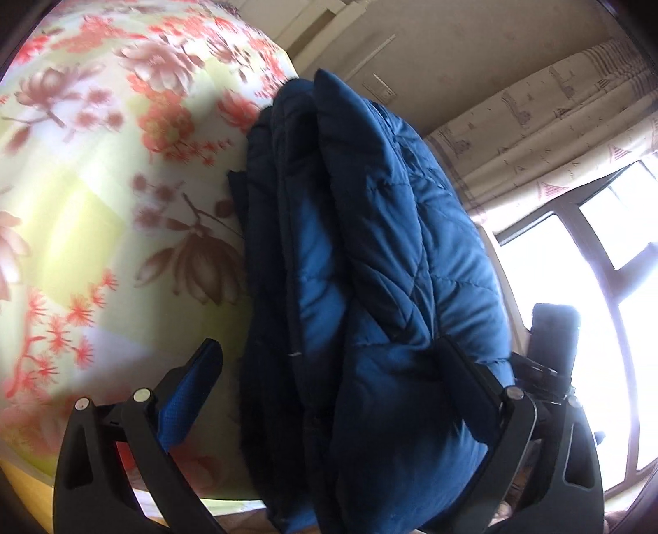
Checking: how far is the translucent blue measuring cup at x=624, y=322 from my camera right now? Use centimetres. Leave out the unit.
No translucent blue measuring cup visible
